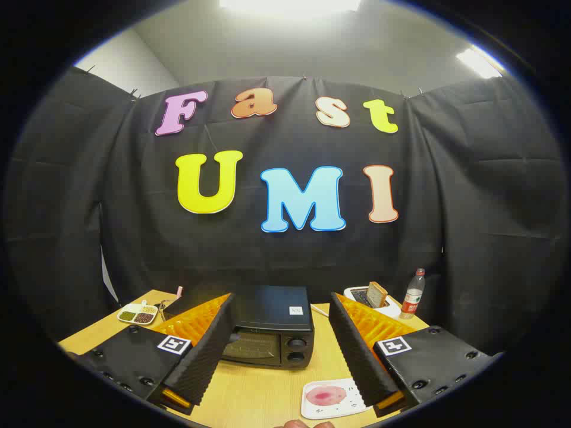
the surface at (389, 173) distance from viewpoint (cm)	77
Euclidean the surface at (391, 168)–the surface at (389, 173) (cm)	3
3D dist the surface at (390, 106) to the surface at (281, 184) (cm)	86
